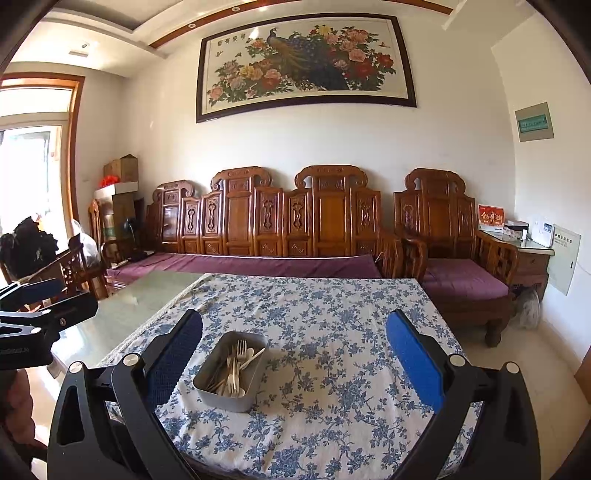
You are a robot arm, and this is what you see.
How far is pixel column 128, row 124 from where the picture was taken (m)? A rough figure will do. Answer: 1.8
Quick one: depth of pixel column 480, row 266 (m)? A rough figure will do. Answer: 1.2
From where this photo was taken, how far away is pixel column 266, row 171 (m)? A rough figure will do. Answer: 1.6
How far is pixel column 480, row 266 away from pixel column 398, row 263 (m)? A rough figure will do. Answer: 0.8
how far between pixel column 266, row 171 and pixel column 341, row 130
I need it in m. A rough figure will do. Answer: 0.6
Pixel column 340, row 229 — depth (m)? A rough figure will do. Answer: 1.6
